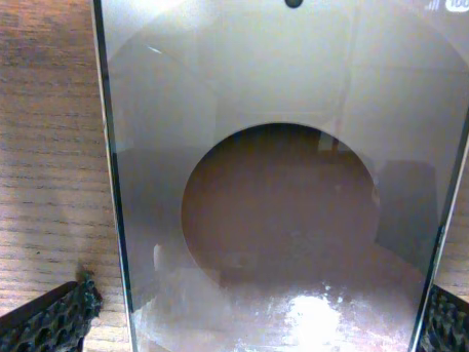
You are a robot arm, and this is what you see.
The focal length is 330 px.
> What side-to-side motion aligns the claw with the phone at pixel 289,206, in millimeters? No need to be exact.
Right: 10 millimetres
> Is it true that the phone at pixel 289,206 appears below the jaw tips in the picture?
No
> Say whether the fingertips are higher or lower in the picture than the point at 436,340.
Higher
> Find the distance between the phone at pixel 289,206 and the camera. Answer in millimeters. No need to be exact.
75 millimetres
